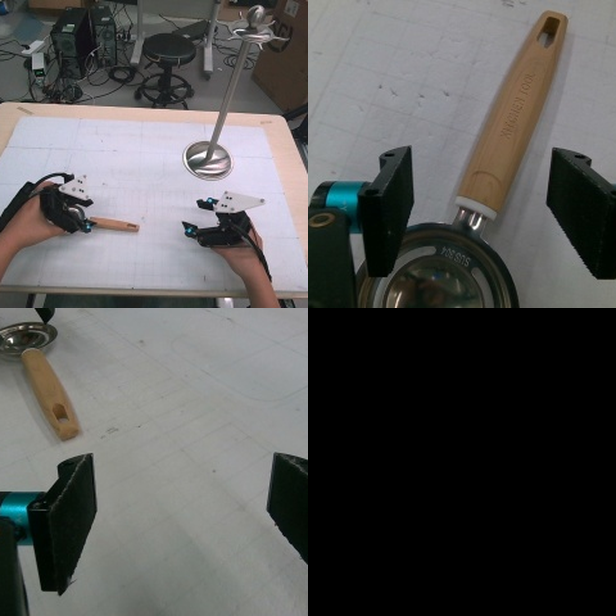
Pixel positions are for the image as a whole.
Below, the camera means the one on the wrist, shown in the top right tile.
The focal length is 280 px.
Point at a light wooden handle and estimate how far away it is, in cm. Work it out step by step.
Location: (516, 115)
Edge pixels: (494, 103), (537, 121)
Apparent size = √((537 − 494)² + (121 − 103)²) = 47 px
True size ≈ 2.3 cm
Depth = focal length × true size / apparent size = 280 × 2.3 / 47 = 13.7 cm
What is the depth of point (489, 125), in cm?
13.6
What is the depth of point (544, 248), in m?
0.135
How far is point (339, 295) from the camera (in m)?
0.046
